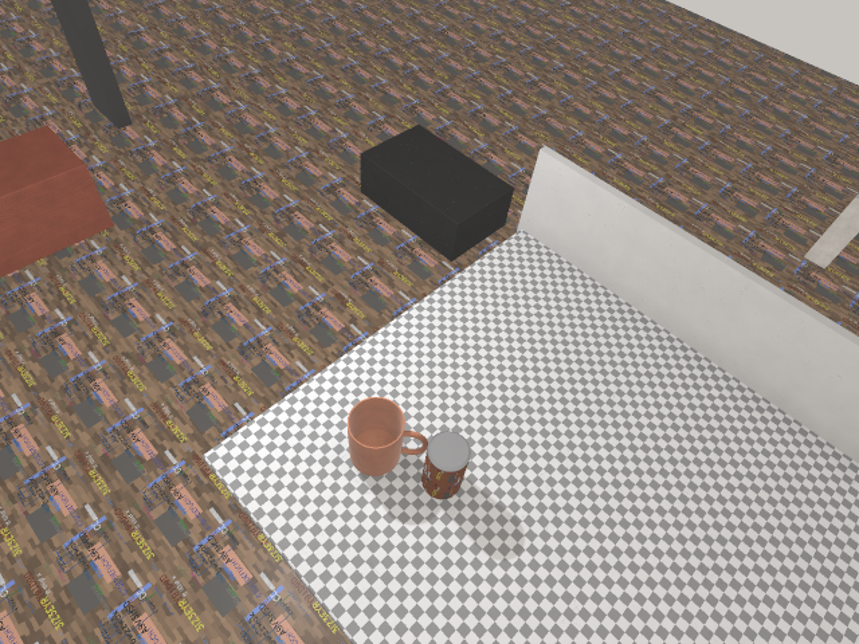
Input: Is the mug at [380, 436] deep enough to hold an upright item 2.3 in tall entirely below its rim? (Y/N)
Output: Y
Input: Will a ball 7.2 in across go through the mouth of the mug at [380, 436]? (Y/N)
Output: N
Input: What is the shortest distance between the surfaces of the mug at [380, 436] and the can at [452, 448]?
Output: ~0.4 in
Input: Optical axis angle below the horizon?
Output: ~52°
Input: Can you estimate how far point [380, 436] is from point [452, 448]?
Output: ~7.0 in
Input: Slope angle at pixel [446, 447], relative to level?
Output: ~0°
